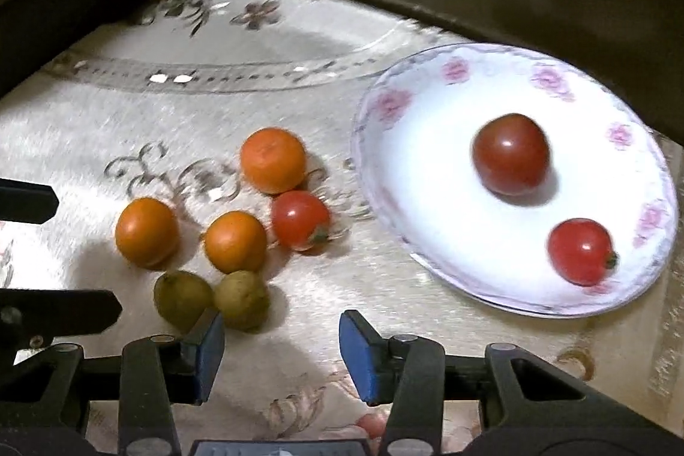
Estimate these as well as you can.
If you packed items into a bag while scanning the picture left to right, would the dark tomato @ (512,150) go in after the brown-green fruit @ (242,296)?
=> Yes
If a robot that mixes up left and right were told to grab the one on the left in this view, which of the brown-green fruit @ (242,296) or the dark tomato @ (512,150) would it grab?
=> The dark tomato
